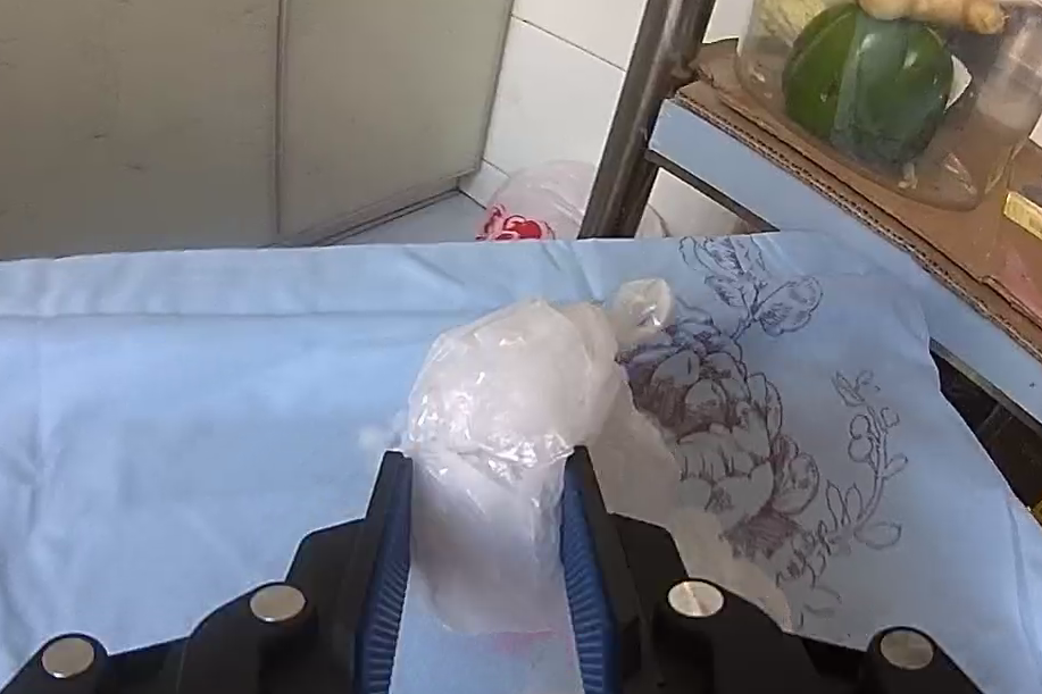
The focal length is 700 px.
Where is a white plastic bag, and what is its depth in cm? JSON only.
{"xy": [508, 389], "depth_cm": 11.7}
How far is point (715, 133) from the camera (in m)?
0.375
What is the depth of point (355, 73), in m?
0.827
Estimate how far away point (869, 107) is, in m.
0.322
